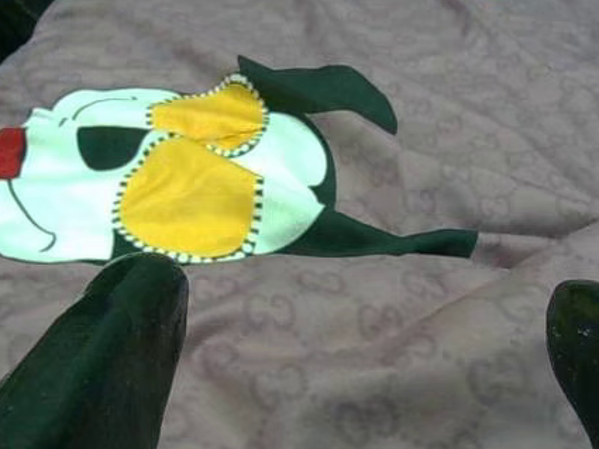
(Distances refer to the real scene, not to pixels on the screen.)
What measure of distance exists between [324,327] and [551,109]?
26.2cm

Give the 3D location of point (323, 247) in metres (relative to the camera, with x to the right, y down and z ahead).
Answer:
(0.011, 0.010, 0.249)

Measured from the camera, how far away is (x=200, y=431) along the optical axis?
0.492 ft

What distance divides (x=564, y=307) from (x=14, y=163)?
0.279 metres

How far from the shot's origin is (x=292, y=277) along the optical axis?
0.626 ft

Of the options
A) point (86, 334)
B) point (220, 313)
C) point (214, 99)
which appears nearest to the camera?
point (86, 334)

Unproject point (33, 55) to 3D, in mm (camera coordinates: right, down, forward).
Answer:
(-177, -112, 402)

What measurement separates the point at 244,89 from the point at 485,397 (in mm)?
252

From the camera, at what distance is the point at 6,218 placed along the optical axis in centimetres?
26.3

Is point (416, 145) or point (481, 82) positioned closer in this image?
point (416, 145)

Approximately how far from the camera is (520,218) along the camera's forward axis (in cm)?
26.3

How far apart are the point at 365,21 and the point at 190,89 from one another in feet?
0.542

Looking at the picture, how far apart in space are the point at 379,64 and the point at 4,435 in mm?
371

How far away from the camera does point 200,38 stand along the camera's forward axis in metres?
0.402

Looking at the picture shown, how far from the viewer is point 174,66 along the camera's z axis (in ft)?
1.245

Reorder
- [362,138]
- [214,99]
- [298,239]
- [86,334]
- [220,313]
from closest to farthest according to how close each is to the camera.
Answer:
[86,334] → [220,313] → [298,239] → [362,138] → [214,99]

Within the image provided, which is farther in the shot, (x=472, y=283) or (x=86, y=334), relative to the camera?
(x=472, y=283)

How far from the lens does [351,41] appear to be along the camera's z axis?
42.1 centimetres

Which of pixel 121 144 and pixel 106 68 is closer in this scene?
pixel 121 144

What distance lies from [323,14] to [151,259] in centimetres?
39.4

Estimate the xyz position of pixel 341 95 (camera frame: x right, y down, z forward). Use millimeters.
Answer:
(26, -79, 358)

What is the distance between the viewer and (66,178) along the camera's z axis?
28.6 centimetres

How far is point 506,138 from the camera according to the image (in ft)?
1.077
